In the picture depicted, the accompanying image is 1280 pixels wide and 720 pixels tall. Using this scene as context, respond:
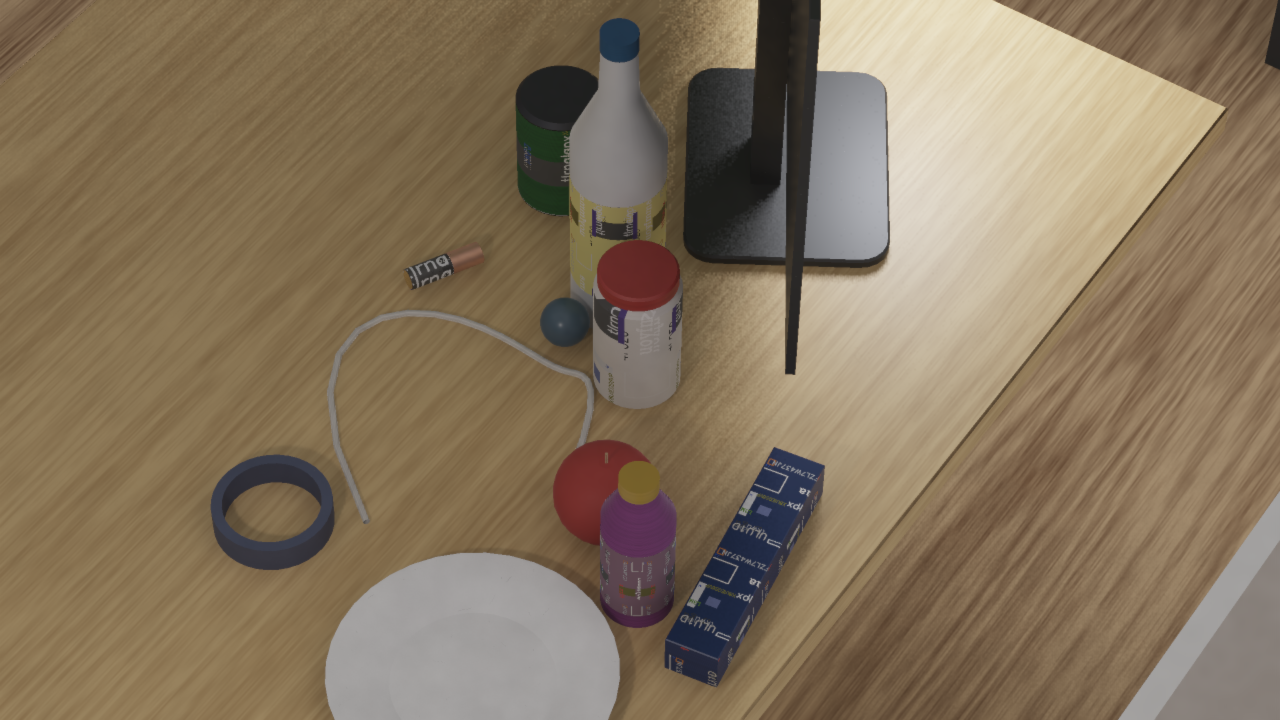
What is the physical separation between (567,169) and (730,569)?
407 mm

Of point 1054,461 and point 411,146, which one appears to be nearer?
point 411,146

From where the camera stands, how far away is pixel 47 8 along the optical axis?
13.240 ft

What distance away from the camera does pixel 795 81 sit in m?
2.537

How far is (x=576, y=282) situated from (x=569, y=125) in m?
0.128

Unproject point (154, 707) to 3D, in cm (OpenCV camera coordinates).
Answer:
(-35.6, 25.5, 247.8)

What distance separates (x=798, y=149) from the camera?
2415mm

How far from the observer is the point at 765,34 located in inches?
105.35

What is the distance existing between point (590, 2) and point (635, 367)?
1.541 feet

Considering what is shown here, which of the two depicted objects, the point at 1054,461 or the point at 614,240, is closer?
the point at 614,240

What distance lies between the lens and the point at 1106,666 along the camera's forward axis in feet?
11.273

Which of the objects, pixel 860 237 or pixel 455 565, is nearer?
pixel 455 565

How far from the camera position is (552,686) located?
8.165ft

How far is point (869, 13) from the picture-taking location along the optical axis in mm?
2955

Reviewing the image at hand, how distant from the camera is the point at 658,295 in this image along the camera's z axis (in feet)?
8.418

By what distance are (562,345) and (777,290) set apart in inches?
7.41

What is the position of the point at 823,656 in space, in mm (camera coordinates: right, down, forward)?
(187, 302, 3440)
